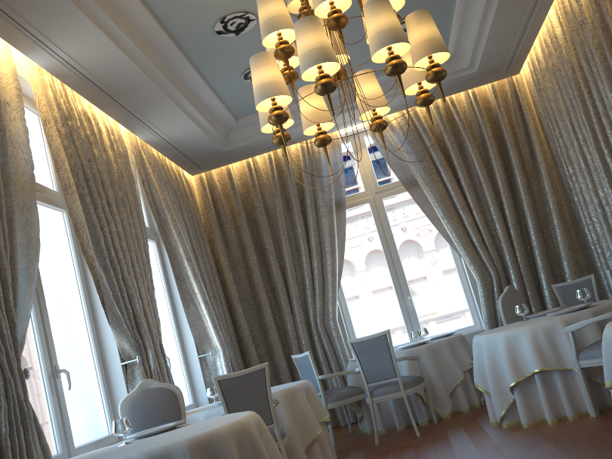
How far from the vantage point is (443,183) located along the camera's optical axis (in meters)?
9.50

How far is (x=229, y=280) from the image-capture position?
31.7ft

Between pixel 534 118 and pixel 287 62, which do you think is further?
pixel 534 118

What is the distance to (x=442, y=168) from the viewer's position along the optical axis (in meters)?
9.50

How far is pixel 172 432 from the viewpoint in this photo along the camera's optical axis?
4278mm

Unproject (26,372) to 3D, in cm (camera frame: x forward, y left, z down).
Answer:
(424, 180, 92)

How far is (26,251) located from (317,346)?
5252 mm

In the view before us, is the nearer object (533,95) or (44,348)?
(44,348)

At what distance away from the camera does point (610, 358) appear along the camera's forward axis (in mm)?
3573

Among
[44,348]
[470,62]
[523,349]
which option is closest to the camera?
[44,348]

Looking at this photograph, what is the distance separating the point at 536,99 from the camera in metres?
9.55

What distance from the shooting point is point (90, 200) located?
623cm

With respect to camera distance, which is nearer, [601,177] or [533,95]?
[601,177]

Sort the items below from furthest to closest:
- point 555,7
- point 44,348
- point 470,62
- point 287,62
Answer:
1. point 470,62
2. point 555,7
3. point 44,348
4. point 287,62

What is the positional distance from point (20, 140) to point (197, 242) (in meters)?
3.99

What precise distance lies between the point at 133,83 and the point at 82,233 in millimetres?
1639

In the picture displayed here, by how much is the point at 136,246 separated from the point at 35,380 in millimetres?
12158

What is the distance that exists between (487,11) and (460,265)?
374 cm

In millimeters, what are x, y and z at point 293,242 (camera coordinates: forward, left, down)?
(9808, 179, 194)

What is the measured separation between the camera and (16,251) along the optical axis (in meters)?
4.63

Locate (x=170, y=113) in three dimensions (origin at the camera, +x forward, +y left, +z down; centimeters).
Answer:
(753, 154, -131)

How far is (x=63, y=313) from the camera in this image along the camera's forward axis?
20.6 feet

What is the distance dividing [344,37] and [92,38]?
2980 mm
